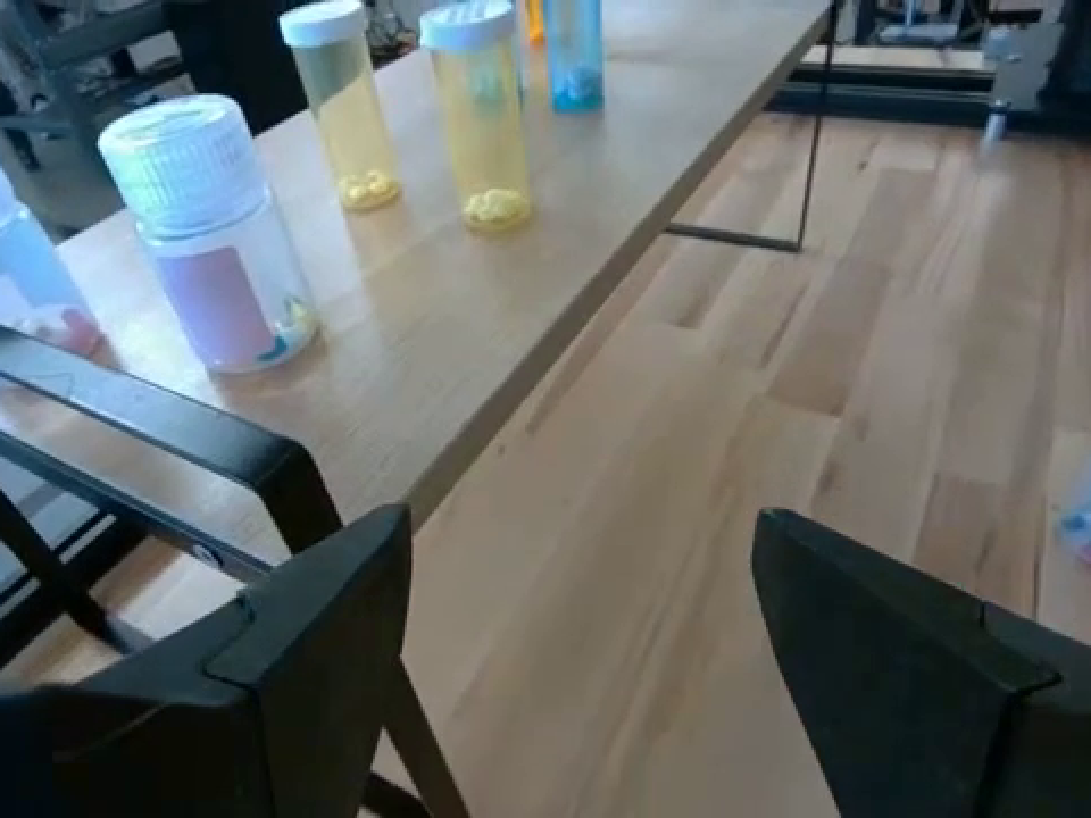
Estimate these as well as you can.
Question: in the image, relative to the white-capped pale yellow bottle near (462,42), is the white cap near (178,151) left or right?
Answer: left

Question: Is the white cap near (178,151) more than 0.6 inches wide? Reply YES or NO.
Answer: YES

